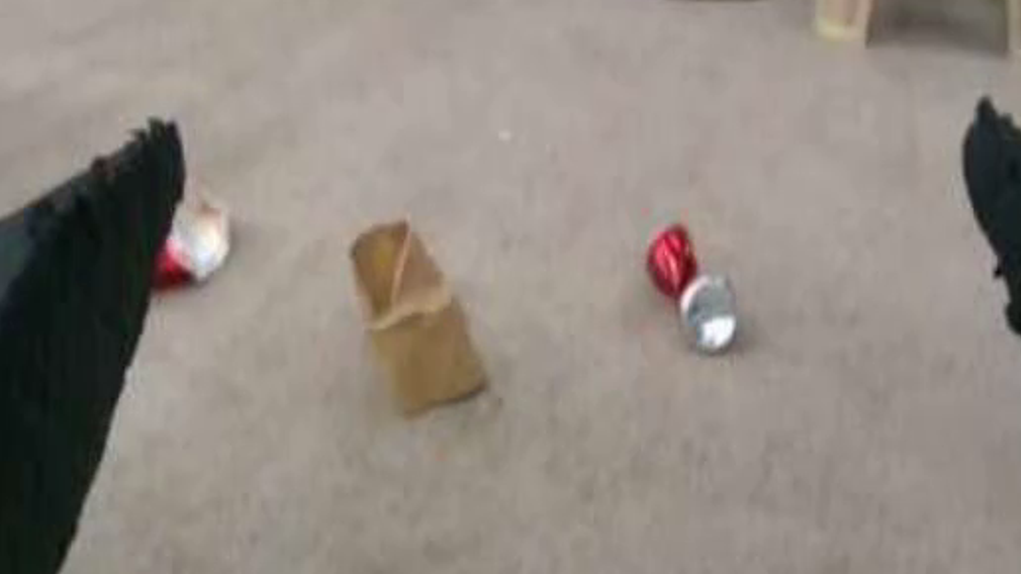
How wide do my fingers need to spread to hold the brown paper box at x=416, y=321? Tell me briefly. 7.7 cm wide.
Depth to the brown paper box at x=416, y=321, please. Tell me briefly. 84.1 cm, roughly.
